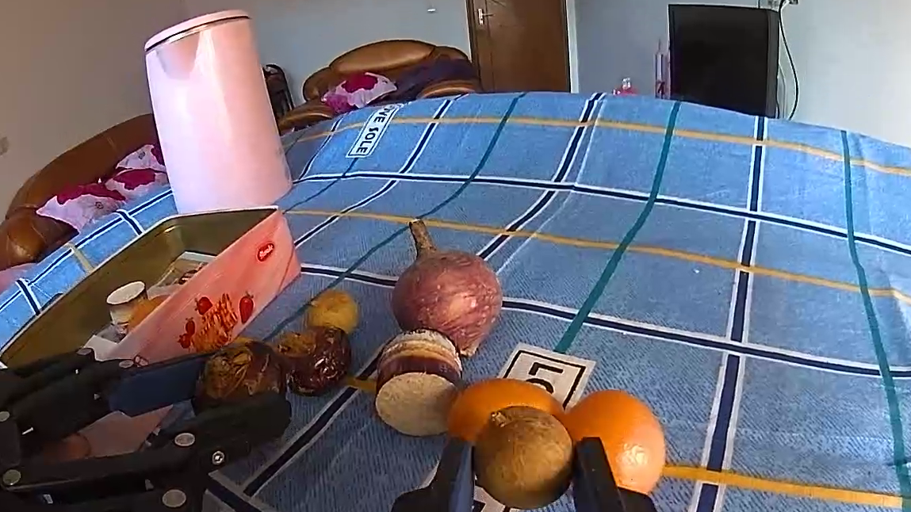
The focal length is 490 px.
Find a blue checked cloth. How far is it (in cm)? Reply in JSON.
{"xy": [801, 293], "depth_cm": 24.6}
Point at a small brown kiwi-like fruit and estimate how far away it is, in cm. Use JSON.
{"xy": [523, 447], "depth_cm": 10.9}
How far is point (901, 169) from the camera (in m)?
0.299
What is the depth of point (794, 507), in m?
0.141
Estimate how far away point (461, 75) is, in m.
3.301
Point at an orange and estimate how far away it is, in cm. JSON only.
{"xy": [612, 415], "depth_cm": 15.0}
